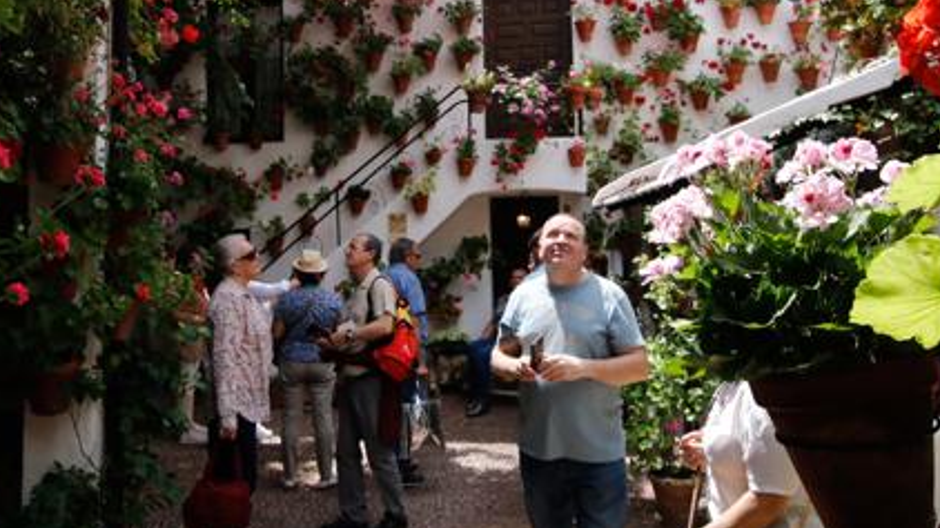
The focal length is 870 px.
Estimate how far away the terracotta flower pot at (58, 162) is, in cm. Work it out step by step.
Endpoints: (37, 163), (82, 163)
Actual size ≈ 17.9 cm
Size in the image = 82 − 37 = 45 px
Depth = focal length × actual size / size in the image = 870 × 17.9 / 45 = 346.1 cm
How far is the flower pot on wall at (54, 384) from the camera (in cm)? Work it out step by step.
Endpoints: (61, 363), (46, 416)
Actual size ≈ 22.0 cm
Size in the image = √((61 − 46)² + (416 − 363)²) = 55 px
Depth = focal length × actual size / size in the image = 870 × 22.0 / 55 = 348.0 cm
